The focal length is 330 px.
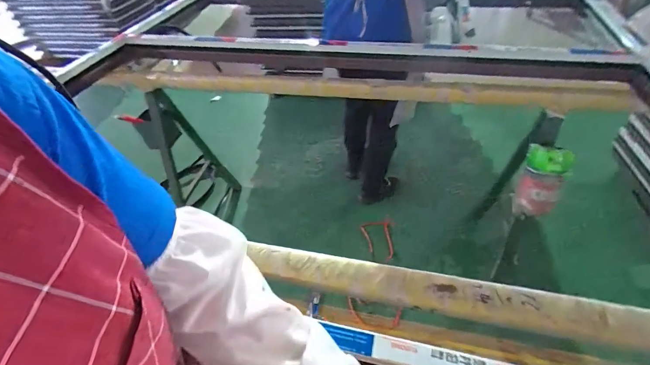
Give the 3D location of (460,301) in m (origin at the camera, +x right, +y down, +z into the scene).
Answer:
(0.194, 0.172, 0.472)

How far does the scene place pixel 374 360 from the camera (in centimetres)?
37.7

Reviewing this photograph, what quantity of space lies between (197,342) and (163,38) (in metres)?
1.161

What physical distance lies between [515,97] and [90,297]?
97.6 centimetres

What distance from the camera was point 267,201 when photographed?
6.550 feet

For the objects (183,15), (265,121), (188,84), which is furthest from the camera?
(265,121)

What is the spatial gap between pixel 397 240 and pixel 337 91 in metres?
0.960

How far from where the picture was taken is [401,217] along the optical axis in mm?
1701

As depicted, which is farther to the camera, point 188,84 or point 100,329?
point 188,84

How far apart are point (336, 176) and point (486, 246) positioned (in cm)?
87.5

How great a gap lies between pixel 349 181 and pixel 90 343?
5.726 ft

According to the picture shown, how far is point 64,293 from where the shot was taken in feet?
0.540

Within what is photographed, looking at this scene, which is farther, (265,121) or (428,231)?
(265,121)

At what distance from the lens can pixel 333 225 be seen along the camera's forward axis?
1.847 metres

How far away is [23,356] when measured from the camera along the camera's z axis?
14.8 centimetres

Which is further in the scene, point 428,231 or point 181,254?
point 428,231

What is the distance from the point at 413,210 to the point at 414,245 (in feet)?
0.629

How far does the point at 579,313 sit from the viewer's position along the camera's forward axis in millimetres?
446

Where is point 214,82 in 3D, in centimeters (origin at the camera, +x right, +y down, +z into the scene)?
(-36.1, -32.9, 107.9)

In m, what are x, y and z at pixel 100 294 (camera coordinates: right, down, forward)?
(-0.123, 0.061, 0.180)

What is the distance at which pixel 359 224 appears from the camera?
5.806ft

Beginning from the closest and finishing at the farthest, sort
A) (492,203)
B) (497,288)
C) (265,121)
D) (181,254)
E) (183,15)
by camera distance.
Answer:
1. (181,254)
2. (497,288)
3. (492,203)
4. (183,15)
5. (265,121)

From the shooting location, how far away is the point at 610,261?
52.80 inches
